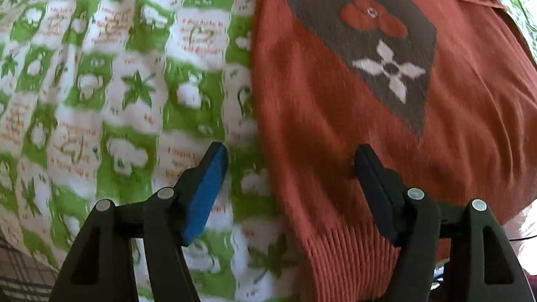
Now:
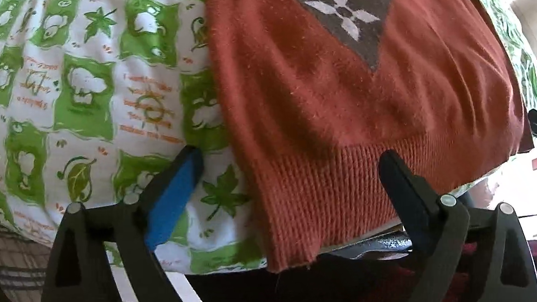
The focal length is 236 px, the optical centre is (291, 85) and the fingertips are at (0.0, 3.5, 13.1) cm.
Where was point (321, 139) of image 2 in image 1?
[367, 212]
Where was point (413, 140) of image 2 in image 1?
[452, 200]
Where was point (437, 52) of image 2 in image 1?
[478, 99]
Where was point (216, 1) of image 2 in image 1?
[262, 69]
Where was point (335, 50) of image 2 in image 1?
[383, 119]
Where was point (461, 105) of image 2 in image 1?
[499, 153]
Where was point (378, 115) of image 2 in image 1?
[421, 182]
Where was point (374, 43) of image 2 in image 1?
[420, 103]
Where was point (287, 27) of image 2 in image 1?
[335, 97]
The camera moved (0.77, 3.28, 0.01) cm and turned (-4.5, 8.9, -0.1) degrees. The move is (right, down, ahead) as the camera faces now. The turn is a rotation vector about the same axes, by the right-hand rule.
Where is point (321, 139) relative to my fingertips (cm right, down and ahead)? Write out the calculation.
Match in image 1: (367, 212)
Lens distortion: too large to triangulate
Depth by eye ≈ 12.5 cm
Right of the camera = (x - centre x) * depth / focal length = (321 - 291) * 12.5 / 236 = 1.6 cm
Down from the camera = (y - centre y) * depth / focal length = (139 - 85) * 12.5 / 236 = 2.9 cm
From the fingertips = (right, down, depth) - fingertips = (1.6, 2.9, 12.5) - (0.0, 3.5, 13.1) = (1.6, -0.6, -0.6) cm
Is that point where the fingertips would close? yes
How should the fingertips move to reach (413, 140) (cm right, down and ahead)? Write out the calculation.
Match in image 1: (452, 200)
Lens distortion: too large to triangulate
Depth by eye ≈ 15.2 cm
Right of the camera ≈ 8.9 cm
Down from the camera ≈ 4.0 cm
From the fingertips = (right, down, depth) - fingertips = (8.9, 4.0, 15.2) - (0.0, 3.5, 13.1) = (8.9, 0.5, 2.1) cm
Is that point where the fingertips would close? no
